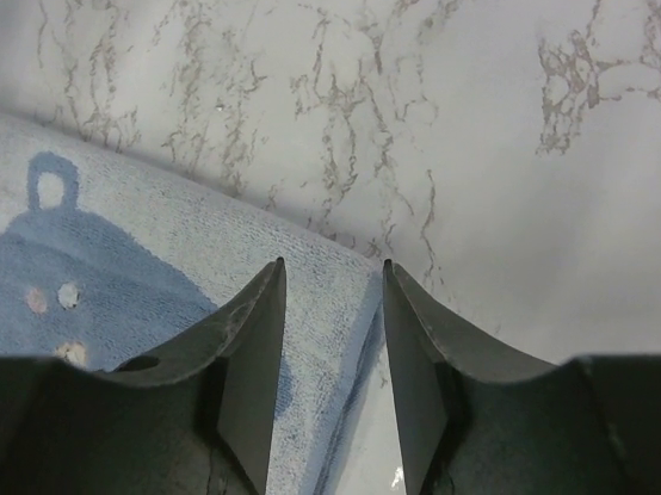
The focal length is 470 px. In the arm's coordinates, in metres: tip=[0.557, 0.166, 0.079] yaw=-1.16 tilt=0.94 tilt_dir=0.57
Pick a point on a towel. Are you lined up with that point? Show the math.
Towel: pixel (96, 253)
Where the gripper would land if lowered vertically: (358, 266)
Gap right in the image ~ -0.143 m
Gap up in the image ~ 0.005 m
Image right, in the arm's axes = (cos(yaw), sin(yaw)) = (cos(-1.16), sin(-1.16)) = (0.399, -0.917)
Image up, in the arm's axes = (-sin(yaw), cos(yaw)) = (0.917, 0.399)
Move = gap right * image right + gap up * image up = -0.143 * (0.399, -0.917) + 0.005 * (0.917, 0.399) = (-0.052, 0.133) m
Goal = tip + move = (0.557, 0.166) + (-0.052, 0.133) = (0.505, 0.299) m
Length of the move = sqrt((-0.052)**2 + 0.133**2) = 0.143 m
Lined up (within 0.02 m)? 0.143 >= 0.02, so no
